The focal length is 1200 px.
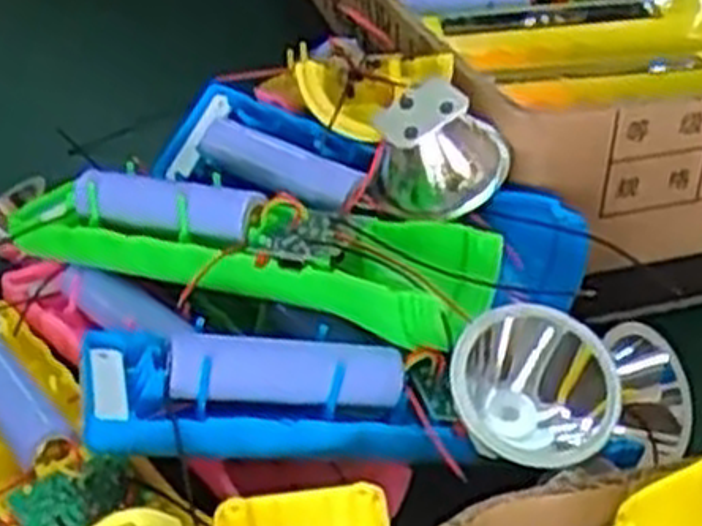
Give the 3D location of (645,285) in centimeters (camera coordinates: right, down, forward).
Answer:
(10.1, 0.8, 41.7)

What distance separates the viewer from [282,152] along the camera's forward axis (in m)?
0.40

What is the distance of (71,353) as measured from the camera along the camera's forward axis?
1.243 feet

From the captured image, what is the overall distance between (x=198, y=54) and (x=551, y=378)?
415 mm

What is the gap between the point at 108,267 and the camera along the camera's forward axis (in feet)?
1.24

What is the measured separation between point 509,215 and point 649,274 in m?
0.07

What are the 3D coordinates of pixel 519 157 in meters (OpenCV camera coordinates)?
(0.052, -0.033, 0.375)

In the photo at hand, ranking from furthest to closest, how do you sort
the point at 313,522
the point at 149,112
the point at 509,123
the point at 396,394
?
the point at 149,112 → the point at 509,123 → the point at 396,394 → the point at 313,522

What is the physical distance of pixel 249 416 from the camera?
31.3cm

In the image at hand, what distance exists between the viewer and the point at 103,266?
37.9 centimetres

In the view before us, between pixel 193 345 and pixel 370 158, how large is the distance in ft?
0.34

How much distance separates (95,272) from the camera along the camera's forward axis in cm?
38.5

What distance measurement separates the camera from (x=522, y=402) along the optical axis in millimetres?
330

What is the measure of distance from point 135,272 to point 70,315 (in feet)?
0.11

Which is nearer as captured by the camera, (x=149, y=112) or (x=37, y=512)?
(x=37, y=512)

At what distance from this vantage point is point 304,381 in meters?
0.33

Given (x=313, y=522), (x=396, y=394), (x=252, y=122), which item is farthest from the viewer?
(x=252, y=122)

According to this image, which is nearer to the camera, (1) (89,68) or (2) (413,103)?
(2) (413,103)

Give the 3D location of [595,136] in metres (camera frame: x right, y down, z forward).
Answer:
(0.075, -0.039, 0.373)

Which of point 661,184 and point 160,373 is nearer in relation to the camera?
point 160,373

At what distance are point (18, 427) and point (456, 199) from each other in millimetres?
144

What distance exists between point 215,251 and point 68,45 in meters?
0.39

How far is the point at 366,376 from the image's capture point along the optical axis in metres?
0.33
